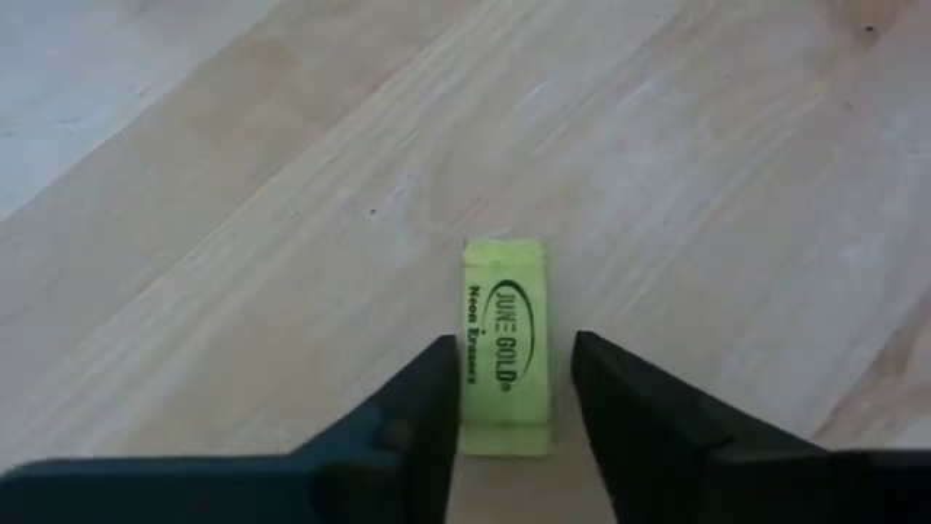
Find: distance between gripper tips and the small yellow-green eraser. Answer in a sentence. The small yellow-green eraser sits 0.9 cm from the gripper's fingertips.
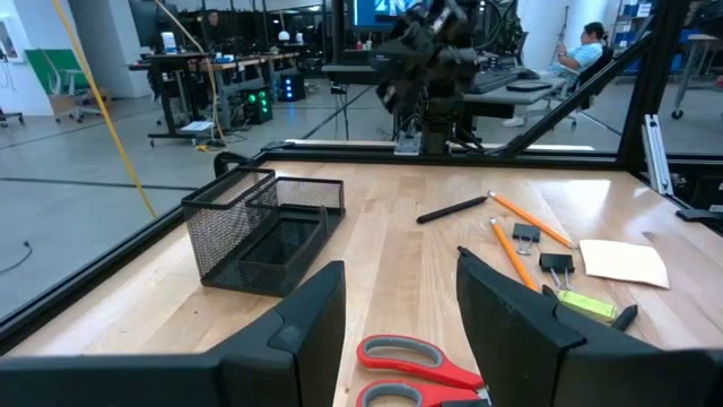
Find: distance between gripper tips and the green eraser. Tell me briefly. The green eraser sits 31.2 cm from the gripper's fingertips.
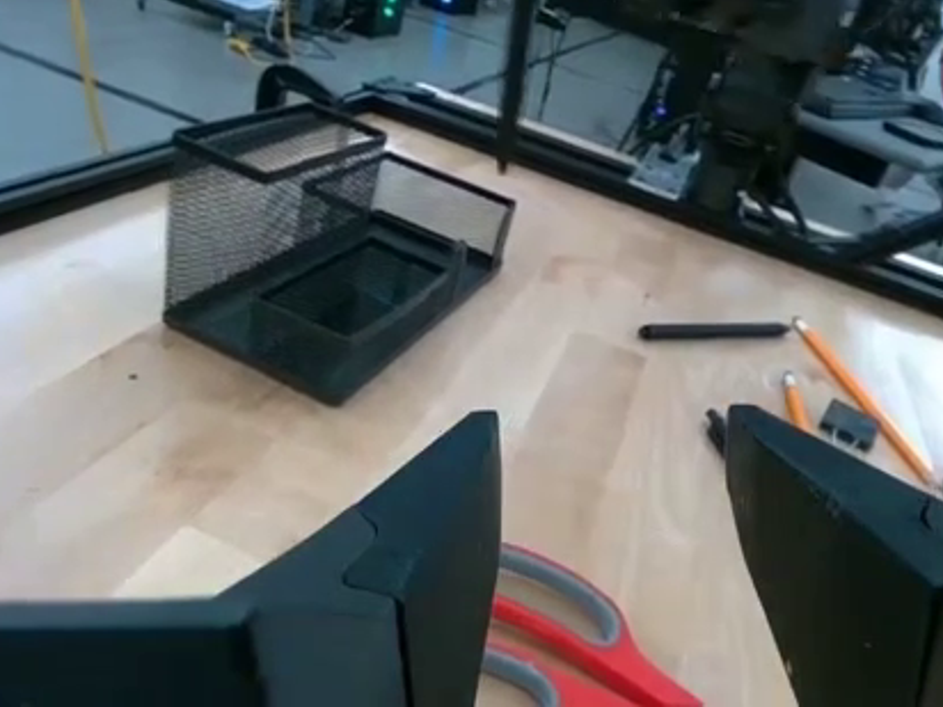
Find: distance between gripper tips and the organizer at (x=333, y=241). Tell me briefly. The organizer sits 31.4 cm from the gripper's fingertips.
